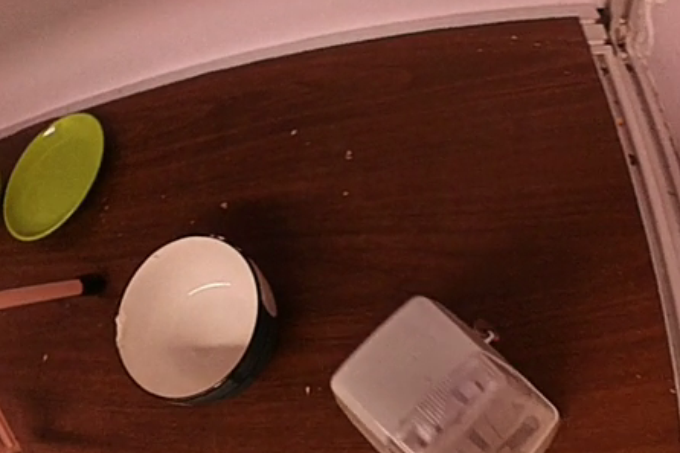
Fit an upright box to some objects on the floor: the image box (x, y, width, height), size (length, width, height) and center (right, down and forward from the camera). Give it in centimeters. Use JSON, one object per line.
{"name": "white and black bowl", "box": [116, 236, 161, 168], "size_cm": [11.6, 10.9, 6.4], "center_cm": [-9.3, 7.0, 35.0]}

